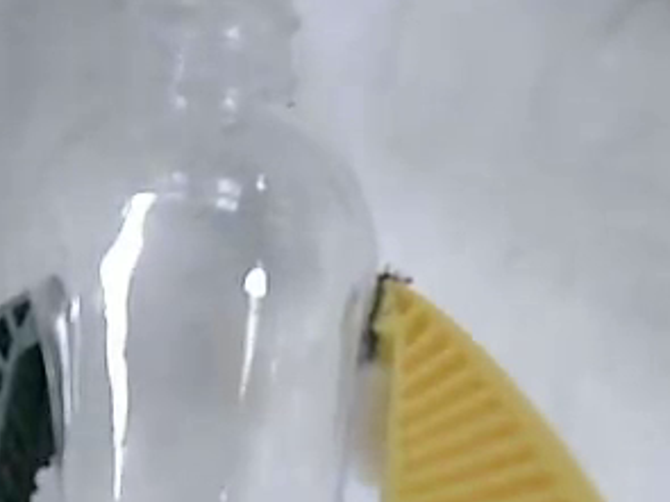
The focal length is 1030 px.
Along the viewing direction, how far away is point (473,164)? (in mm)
137

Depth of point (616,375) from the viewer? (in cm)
15.6

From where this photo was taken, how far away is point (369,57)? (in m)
0.129

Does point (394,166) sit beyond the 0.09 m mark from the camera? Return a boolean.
true

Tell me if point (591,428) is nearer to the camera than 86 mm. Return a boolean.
false

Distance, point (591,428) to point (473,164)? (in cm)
4.6

